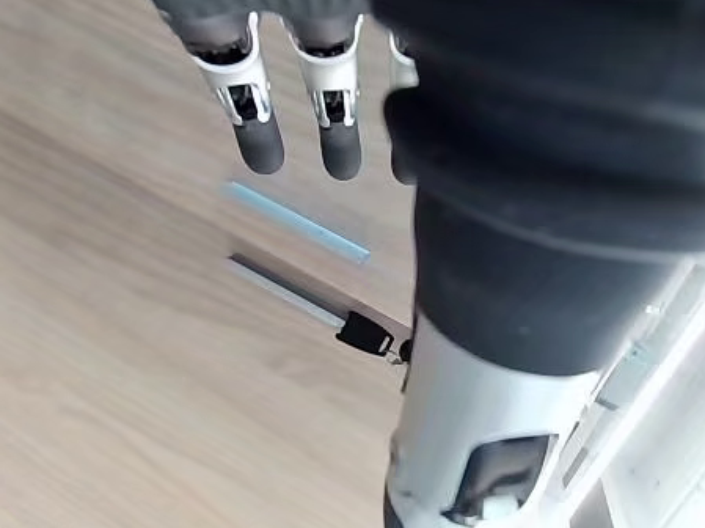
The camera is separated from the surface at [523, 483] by 10.6 cm.
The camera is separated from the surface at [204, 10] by 10.6 cm.
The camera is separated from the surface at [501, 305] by 6.1 cm.
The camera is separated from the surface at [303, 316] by 39.0 cm.
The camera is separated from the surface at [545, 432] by 9.9 cm.
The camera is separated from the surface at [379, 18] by 6.5 cm.
